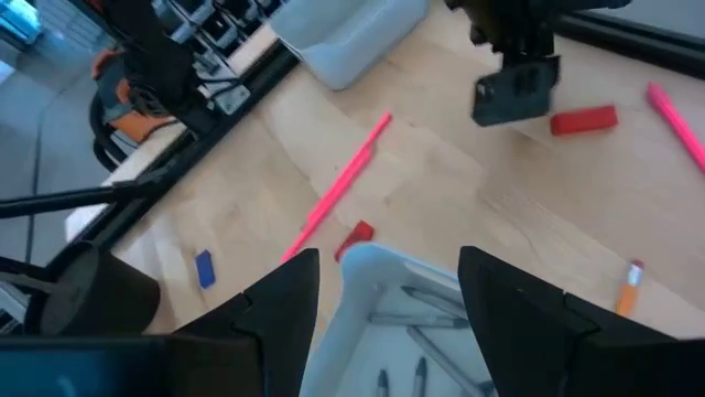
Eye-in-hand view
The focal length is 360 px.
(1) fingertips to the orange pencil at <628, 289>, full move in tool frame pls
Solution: right 7.1in, down 3.5in, forward 4.3in
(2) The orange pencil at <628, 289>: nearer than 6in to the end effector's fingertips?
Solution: no
